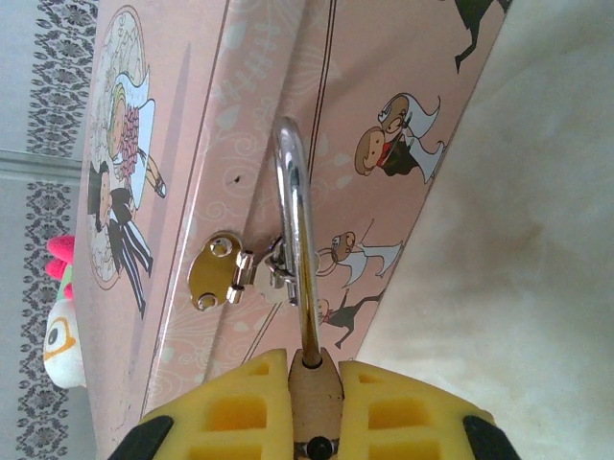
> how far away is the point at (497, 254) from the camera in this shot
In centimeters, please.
That's 11.5 centimeters.
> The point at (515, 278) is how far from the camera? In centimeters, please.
Its depth is about 11.0 centimeters.
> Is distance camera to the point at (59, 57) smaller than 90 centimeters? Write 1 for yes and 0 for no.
1
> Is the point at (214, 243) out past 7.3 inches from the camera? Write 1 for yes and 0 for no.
0
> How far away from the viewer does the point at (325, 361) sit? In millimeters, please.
Roughly 88 millimeters from the viewpoint.
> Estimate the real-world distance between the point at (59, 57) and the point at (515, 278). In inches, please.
Straight line: 23.1 inches.
